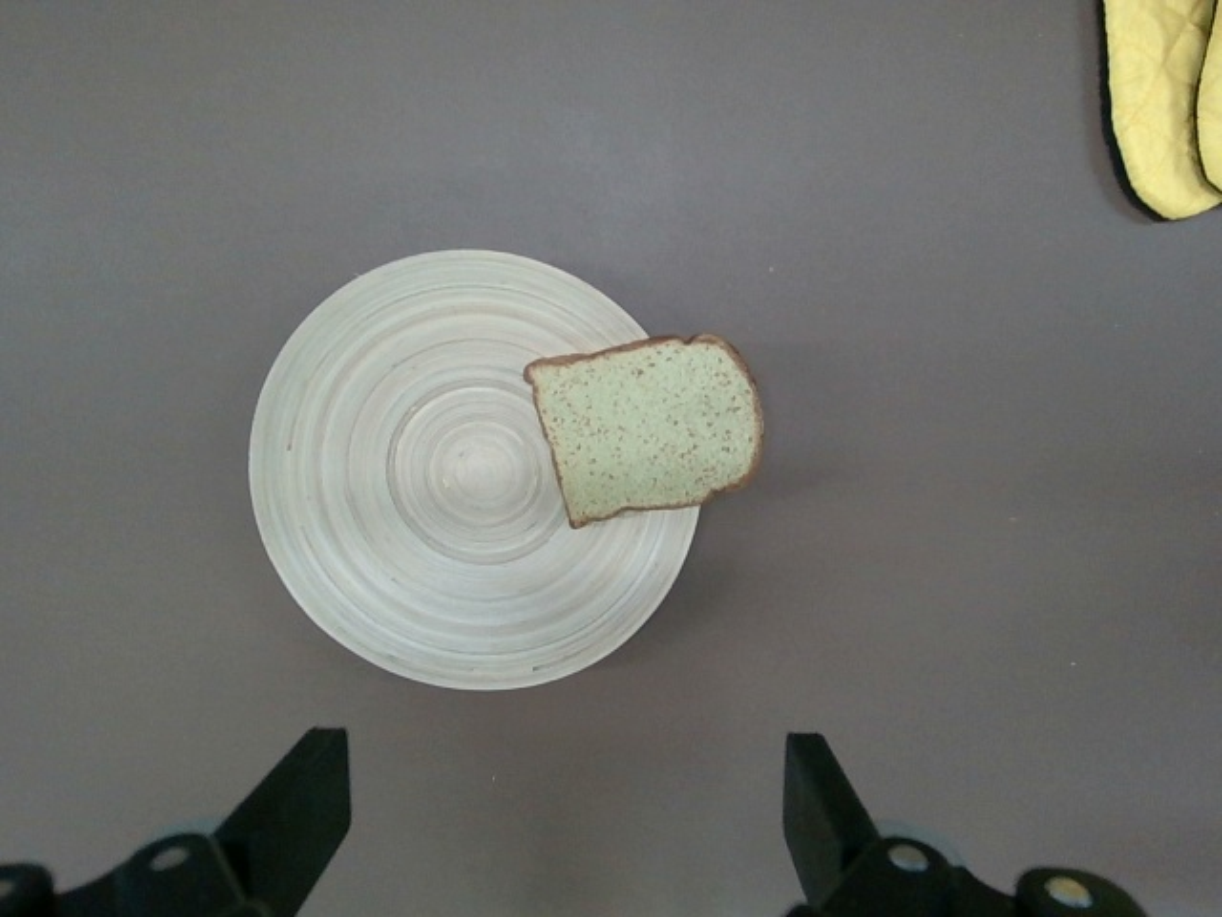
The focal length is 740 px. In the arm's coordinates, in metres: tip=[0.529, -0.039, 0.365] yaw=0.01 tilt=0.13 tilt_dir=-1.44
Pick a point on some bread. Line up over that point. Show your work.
Bread: at (652, 421)
Where the gripper would land: (593, 451)
Offset right in the picture ≈ 0.038 m
Offset up in the picture ≈ 0.022 m
Picture right, in the arm's axes = (cos(yaw), sin(yaw)) = (cos(0.01), sin(0.01)) = (1.000, 0.010)
Picture up, in the arm's axes = (-sin(yaw), cos(yaw)) = (-0.010, 1.000)
Move = offset right × picture right + offset up × picture up = 0.038 × (1.000, 0.010) + 0.022 × (-0.010, 1.000) = (0.038, 0.022) m
Target = tip + move = (0.529, -0.039) + (0.038, 0.022) = (0.567, -0.017) m
Distance to move = √(0.038² + 0.022²) = 0.044 m
Lined up before moving (within 0.02 m)? 0.044 ≥ 0.02, so no
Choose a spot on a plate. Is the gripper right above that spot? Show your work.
Plate: at (405, 491)
Where the gripper would land: (593, 451)
Offset right in the picture ≈ -0.133 m
Offset up in the picture ≈ -0.033 m
Picture right, in the arm's axes = (cos(yaw), sin(yaw)) = (cos(0.01), sin(0.01)) = (1.000, 0.010)
Picture up, in the arm's axes = (-sin(yaw), cos(yaw)) = (-0.010, 1.000)
Move = offset right × picture right + offset up × picture up = -0.133 × (1.000, 0.010) + (-0.033) × (-0.010, 1.000) = (-0.133, -0.034) m
Target = tip + move = (0.529, -0.039) + (-0.133, -0.034) = (0.396, -0.073) m
Distance to move = √((-0.133)² + (-0.034)²) = 0.137 m
Lined up (within 0.02 m)? 0.137 ≥ 0.02, so no
